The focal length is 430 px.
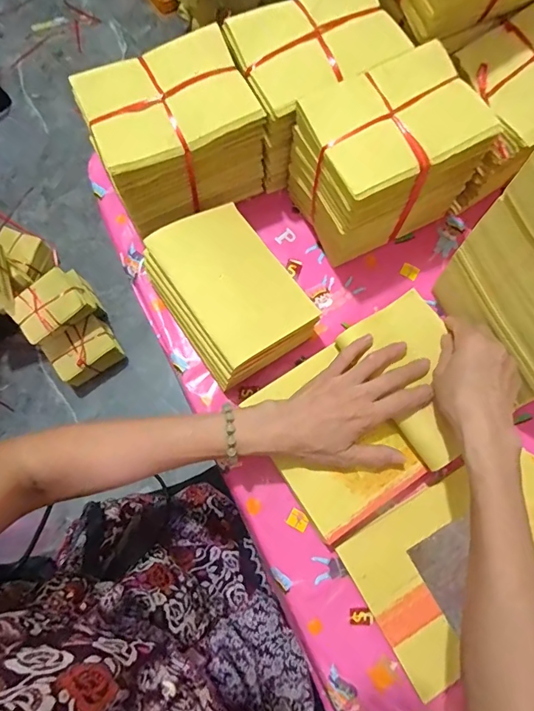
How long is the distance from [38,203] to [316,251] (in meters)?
1.206

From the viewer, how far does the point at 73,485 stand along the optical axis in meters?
0.348

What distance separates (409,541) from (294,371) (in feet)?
0.678

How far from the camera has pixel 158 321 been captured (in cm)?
50.4

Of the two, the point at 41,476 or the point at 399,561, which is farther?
the point at 399,561

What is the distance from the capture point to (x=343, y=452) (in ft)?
1.334

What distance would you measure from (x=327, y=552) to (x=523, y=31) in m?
0.568

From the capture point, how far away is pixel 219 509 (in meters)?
0.606

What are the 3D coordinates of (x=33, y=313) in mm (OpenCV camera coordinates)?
(-560, -100, 1028)

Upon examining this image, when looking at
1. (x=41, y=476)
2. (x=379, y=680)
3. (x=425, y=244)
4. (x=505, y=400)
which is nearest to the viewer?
(x=41, y=476)

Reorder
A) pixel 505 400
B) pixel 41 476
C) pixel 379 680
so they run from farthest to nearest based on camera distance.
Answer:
1. pixel 379 680
2. pixel 505 400
3. pixel 41 476

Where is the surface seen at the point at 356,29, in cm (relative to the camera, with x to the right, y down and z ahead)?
(9.1, -33.5, 43.9)

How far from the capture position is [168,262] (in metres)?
0.423

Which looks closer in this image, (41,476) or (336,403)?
(41,476)

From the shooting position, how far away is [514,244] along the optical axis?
37.2 cm

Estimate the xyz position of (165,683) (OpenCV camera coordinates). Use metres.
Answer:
(-0.075, 0.243, 0.317)

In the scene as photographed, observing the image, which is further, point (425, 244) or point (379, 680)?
point (425, 244)

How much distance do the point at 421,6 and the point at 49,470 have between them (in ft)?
1.742

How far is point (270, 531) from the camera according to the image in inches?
17.42

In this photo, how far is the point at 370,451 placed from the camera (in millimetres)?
412

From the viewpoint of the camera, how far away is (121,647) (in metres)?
0.308

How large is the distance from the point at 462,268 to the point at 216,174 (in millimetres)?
279

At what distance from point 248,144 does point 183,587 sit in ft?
1.658
